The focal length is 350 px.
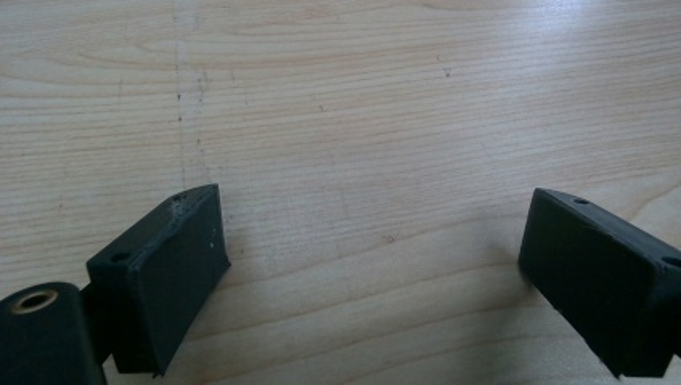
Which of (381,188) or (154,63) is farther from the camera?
(154,63)

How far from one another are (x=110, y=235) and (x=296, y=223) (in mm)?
56

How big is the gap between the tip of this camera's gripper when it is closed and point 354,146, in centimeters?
2.4

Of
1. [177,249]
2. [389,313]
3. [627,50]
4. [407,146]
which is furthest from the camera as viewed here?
[627,50]

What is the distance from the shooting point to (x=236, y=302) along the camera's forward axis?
0.311 ft

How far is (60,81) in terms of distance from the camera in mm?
130

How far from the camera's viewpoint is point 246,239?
0.10 m

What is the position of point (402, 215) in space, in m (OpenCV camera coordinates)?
(0.019, 0.007, 0.106)

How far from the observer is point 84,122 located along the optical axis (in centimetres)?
12.1

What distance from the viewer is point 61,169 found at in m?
0.11

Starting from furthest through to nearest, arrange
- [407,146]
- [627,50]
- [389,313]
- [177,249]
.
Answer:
[627,50]
[407,146]
[389,313]
[177,249]

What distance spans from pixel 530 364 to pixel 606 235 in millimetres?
42

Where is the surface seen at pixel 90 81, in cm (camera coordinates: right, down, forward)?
(-9.4, -4.2, 13.0)

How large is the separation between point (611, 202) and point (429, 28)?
92 mm

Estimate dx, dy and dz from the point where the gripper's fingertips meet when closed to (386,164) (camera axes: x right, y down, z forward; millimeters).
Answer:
(5, -17, 0)

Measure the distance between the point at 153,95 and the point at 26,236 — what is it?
60 millimetres

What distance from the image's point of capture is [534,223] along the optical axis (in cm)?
8.6

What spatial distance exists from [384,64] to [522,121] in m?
0.05

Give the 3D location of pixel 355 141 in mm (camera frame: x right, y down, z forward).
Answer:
(5, -17, 118)

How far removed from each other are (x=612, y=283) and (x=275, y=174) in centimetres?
8.9

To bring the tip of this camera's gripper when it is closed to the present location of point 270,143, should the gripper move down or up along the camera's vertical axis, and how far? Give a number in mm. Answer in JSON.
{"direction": "up", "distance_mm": 24}

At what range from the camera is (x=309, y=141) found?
0.386ft

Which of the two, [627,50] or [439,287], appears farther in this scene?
[627,50]

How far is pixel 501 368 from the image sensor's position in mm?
88

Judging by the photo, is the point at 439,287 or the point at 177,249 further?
the point at 439,287

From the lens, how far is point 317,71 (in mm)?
132

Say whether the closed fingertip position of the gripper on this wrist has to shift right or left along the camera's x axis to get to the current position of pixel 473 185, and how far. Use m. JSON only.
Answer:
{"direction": "right", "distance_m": 0.032}
